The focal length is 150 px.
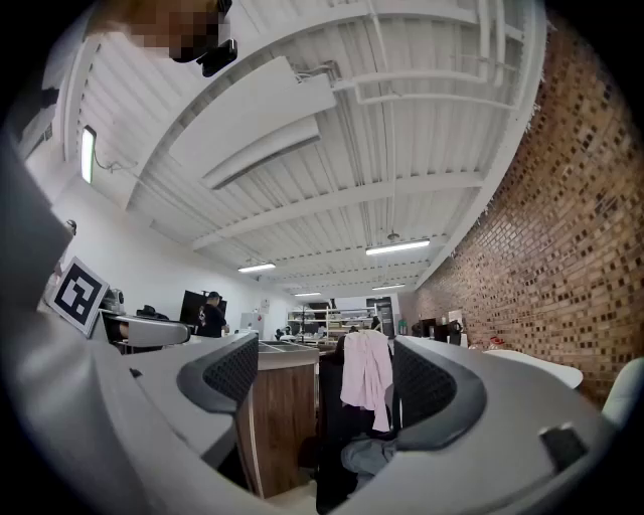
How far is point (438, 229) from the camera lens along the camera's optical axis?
265.5 centimetres

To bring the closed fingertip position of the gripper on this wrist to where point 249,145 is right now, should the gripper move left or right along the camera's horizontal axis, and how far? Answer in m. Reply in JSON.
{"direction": "left", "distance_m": 0.692}

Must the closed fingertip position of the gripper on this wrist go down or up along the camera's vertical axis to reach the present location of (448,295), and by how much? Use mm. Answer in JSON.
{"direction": "down", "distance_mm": 790}

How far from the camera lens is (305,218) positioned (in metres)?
2.515

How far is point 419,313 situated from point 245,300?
19.802 feet

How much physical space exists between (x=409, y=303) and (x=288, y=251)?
4.582 meters

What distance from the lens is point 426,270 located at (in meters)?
4.235

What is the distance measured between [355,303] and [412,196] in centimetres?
445.8

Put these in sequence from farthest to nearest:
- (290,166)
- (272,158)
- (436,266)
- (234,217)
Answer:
(436,266), (234,217), (290,166), (272,158)

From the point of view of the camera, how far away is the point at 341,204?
1.927 metres

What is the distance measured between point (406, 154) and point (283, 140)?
1330 mm

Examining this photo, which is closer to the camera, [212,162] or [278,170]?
[212,162]

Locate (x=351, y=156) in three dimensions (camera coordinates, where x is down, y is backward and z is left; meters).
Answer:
(-1.142, -1.496, -0.292)

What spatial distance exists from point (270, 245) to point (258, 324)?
253.0 cm

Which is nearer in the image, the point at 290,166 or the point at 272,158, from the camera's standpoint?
the point at 272,158

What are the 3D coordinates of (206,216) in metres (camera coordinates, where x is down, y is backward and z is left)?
(-0.763, -2.322, 2.203)

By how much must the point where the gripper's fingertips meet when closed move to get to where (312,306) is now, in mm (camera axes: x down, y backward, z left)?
(1974, -6008, 545)

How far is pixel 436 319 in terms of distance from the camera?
3.473 metres

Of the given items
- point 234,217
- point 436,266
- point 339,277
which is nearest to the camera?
point 234,217

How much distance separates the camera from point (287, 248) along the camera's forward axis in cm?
349.6

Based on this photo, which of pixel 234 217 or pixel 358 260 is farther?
pixel 358 260

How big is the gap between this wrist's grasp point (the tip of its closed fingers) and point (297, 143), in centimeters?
147.8

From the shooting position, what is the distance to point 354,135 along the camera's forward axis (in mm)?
1271

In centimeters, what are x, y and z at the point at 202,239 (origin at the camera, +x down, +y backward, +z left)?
(-40.4, -283.1, 276.2)

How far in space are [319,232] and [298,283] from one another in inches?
123.42

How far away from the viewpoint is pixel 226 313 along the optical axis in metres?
3.777

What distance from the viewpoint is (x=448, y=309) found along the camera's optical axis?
2786mm
